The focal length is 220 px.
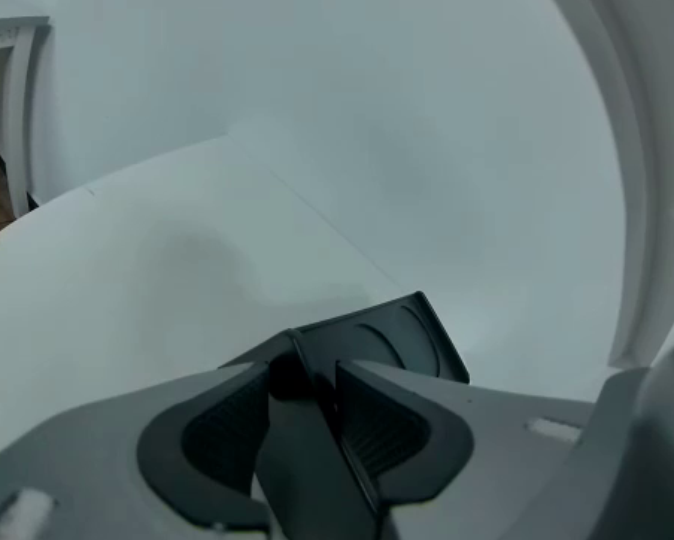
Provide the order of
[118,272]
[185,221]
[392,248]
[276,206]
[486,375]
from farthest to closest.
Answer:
[486,375], [392,248], [276,206], [185,221], [118,272]

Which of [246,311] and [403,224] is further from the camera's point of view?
[403,224]

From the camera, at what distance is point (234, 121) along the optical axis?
268 mm

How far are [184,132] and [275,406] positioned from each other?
0.391m

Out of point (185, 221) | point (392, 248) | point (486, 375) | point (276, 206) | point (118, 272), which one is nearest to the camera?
point (118, 272)

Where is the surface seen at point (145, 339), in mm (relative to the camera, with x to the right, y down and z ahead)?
(-136, 53, 124)

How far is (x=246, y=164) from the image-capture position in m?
0.294

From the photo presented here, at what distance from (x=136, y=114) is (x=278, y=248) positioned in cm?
34.9

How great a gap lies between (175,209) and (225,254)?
0.070m

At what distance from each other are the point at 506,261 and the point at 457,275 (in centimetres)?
10.3

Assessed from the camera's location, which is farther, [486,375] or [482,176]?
[486,375]

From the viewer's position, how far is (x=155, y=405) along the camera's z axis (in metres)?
0.048

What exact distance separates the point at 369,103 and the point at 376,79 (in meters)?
0.034

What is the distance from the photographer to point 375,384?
0.076m

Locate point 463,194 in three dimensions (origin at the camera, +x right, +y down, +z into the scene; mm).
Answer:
(203, -116, 334)

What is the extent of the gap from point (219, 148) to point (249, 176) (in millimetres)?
69

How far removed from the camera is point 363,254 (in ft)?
1.324

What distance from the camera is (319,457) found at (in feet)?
0.317

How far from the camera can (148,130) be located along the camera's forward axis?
9.94 inches

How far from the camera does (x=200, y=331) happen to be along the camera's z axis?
15.5 cm

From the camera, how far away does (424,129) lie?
0.918 ft

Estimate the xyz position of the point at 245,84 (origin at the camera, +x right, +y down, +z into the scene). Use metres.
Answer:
(-0.117, -0.258, 0.236)
